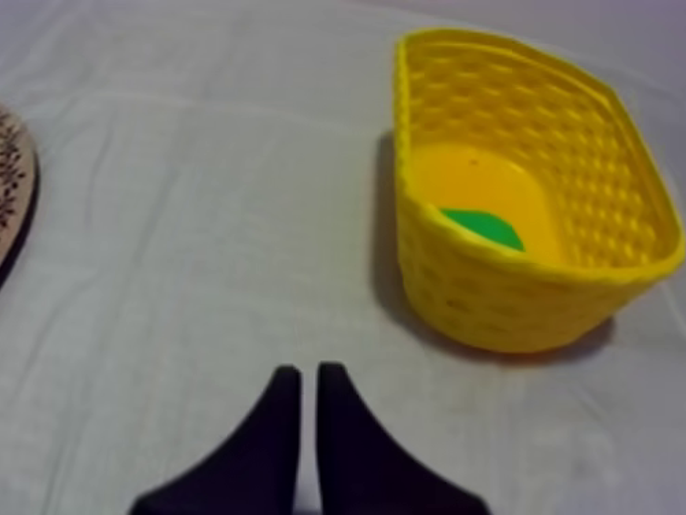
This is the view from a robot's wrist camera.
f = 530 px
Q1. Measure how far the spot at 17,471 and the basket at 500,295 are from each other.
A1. 266 mm

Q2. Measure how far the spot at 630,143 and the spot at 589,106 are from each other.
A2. 52 mm

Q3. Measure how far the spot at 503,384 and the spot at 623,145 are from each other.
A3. 192 mm

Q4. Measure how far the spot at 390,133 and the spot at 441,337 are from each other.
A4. 192 mm

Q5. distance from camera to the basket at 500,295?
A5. 264 mm

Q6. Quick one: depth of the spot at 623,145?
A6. 339 mm

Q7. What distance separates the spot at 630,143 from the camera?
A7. 331 mm

